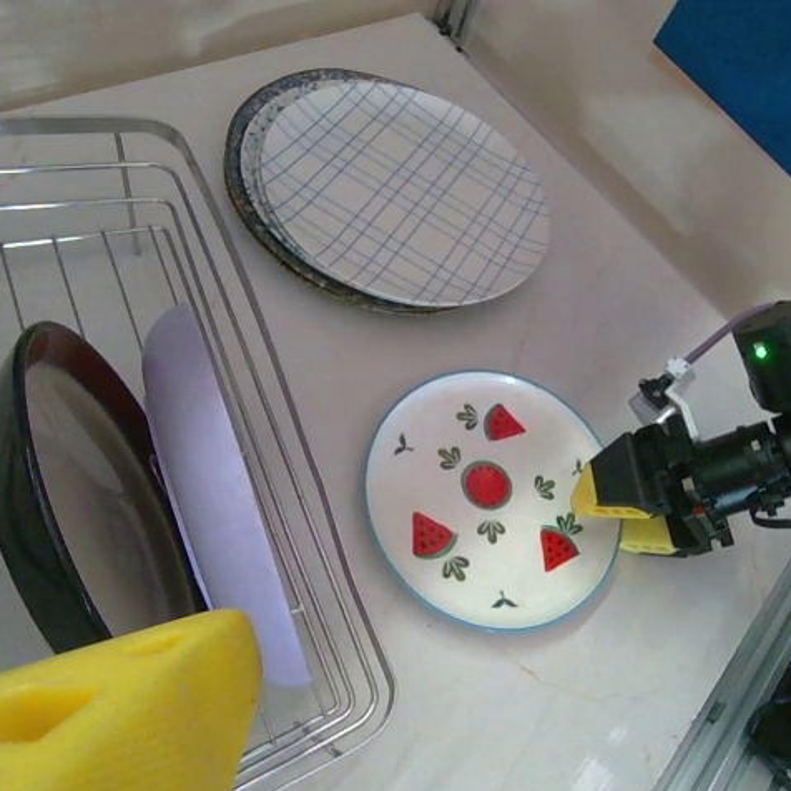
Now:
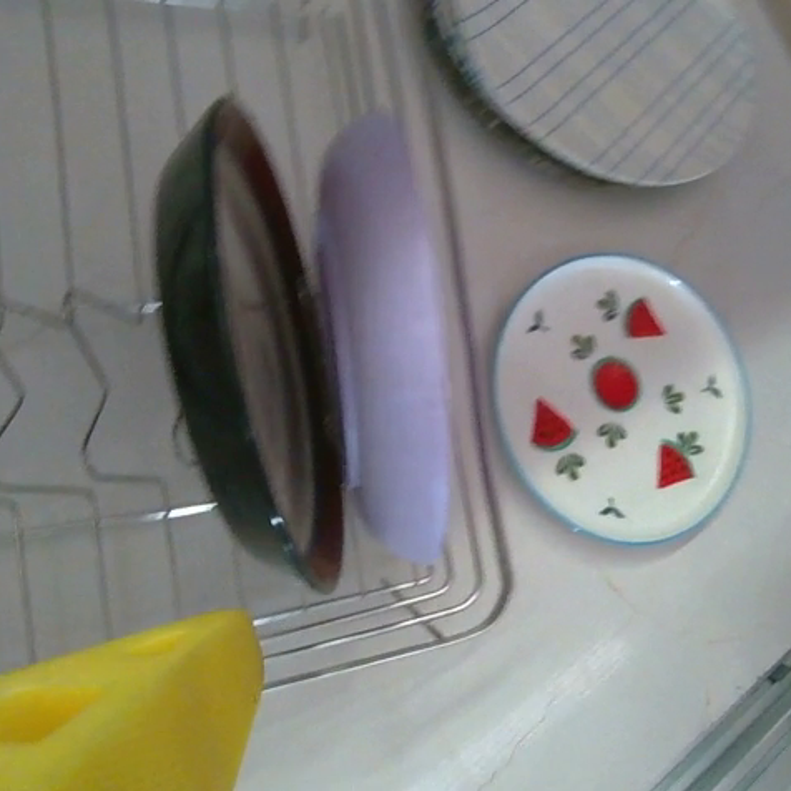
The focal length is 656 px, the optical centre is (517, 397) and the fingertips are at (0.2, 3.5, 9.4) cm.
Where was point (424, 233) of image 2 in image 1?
[219, 391]
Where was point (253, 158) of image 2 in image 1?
[81, 365]
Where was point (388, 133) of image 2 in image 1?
[187, 317]
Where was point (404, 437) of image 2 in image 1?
[229, 567]
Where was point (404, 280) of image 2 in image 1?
[207, 435]
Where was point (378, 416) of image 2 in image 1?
[206, 555]
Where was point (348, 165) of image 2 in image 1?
[155, 350]
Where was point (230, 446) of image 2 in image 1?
[71, 608]
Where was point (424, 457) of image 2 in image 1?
[256, 582]
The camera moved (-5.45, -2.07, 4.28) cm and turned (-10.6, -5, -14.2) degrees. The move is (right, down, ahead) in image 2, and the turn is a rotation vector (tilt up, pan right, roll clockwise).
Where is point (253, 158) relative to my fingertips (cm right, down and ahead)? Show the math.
In image 1: (81, 365)
Lens distortion: small
Without the rotation = (81, 365) rotated by (10.6, 5, 14.2) degrees = (179, 148)
Parallax in x = 179 - 253 = -74 px
Pixels from centre = 179 - 517 = -338 px
Depth = (focal length * move right - pixels from centre * move ahead) / parallax = (656 * (-5.45) - (-338) * 4.28) / (-74) = (-3575.2 - (-1446.64)) / (-74) = -2128.56 / (-74) = 28.8 cm
Right of the camera ≈ -11.7 cm
Down from the camera ≈ -10.6 cm
Offset = (right, down, depth) - fingertips = (-11.7, -10.6, 28.8) - (0.2, 3.5, 9.4) = (-11.9, -14.1, 19.4) cm
Between the fingers? no
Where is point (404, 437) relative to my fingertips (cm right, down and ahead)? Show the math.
In image 1: (229, 567)
Lens distortion: small
Without the rotation = (229, 567) rotated by (10.6, 5, 14.2) degrees = (283, 375)
Parallax in x = 283 - 404 = -121 px
Pixels from centre = 283 - 517 = -234 px
Depth = (focal length * move right - pixels from centre * move ahead) / parallax = (656 * (-5.45) - (-234) * 4.28) / (-121) = (-3575.2 - (-1001.52)) / (-121) = -2573.68 / (-121) = 21.3 cm
Right of the camera = (x - centre x) * depth / focal length = (404 - 517) * 21.3 / 656 = -3.7 cm
Down from the camera = (y - centre y) * depth / focal length = (437 - 397) * 21.3 / 656 = 1.3 cm
Offset = (right, down, depth) - fingertips = (-3.7, 1.3, 21.3) - (0.2, 3.5, 9.4) = (-3.9, -2.2, 11.9) cm
Between the fingers? no
